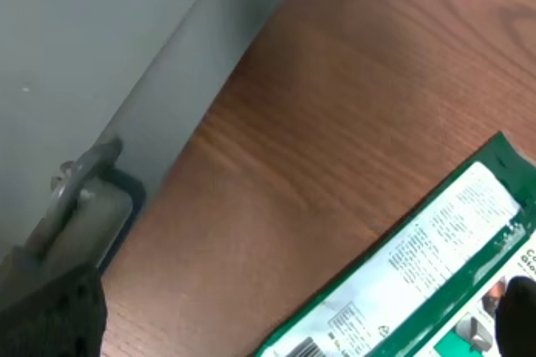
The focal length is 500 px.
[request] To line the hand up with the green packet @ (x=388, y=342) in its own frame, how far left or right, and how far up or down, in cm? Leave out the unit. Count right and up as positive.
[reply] 6.7, -22.3
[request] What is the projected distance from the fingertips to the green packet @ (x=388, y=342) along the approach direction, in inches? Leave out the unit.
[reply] 7.1
